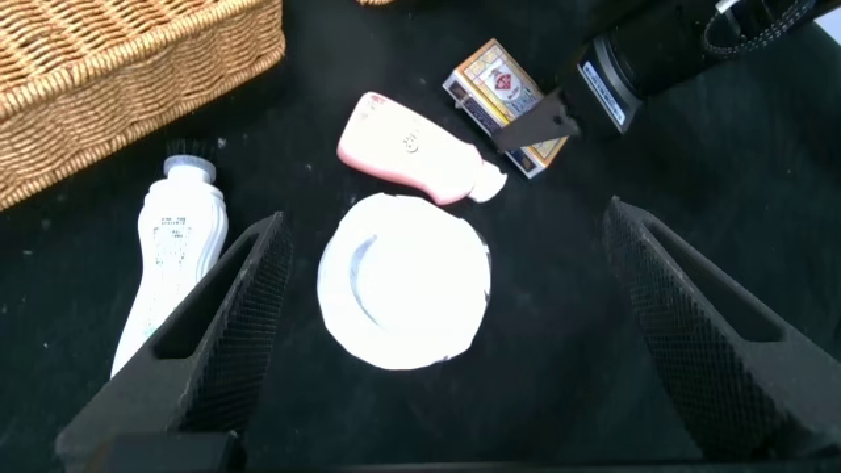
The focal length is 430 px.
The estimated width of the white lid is 10 centimeters.
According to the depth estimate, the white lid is 24 centimeters from the camera.
